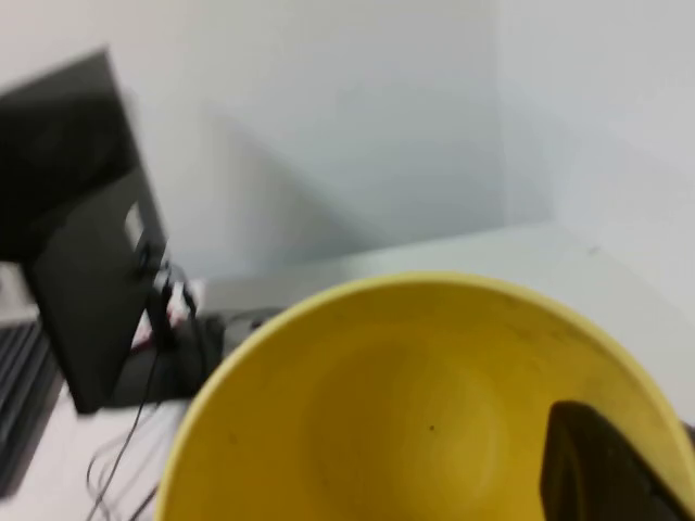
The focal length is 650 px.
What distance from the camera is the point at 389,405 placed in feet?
0.517

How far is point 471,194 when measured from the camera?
1.014 m

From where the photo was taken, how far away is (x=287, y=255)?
1.044 meters

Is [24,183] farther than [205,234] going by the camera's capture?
No

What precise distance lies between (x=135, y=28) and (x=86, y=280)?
1.231ft

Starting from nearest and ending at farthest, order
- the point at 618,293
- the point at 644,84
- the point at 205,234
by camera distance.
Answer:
1. the point at 644,84
2. the point at 618,293
3. the point at 205,234

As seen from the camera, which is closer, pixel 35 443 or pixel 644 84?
pixel 644 84

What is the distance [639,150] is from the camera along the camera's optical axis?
0.712m

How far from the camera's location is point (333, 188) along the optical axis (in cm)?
98.7

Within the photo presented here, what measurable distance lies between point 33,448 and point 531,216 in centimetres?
73.8

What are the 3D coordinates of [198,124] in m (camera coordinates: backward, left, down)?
(-0.917, 0.196, -0.203)

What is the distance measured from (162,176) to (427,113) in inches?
15.47

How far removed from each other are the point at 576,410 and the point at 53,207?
58.4 cm

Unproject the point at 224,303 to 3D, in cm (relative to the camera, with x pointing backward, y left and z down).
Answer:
(-97.6, 17.1, 5.1)

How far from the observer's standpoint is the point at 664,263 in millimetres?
744

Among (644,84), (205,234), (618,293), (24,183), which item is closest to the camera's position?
(24,183)

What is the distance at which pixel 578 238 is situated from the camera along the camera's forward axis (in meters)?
0.920

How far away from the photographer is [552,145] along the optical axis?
862 millimetres

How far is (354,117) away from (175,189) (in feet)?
0.930

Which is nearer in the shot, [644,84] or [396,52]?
[644,84]

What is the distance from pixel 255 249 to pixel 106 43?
358 millimetres

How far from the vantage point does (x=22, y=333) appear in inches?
39.69

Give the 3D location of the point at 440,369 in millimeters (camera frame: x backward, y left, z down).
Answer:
(-152, -24, 23)
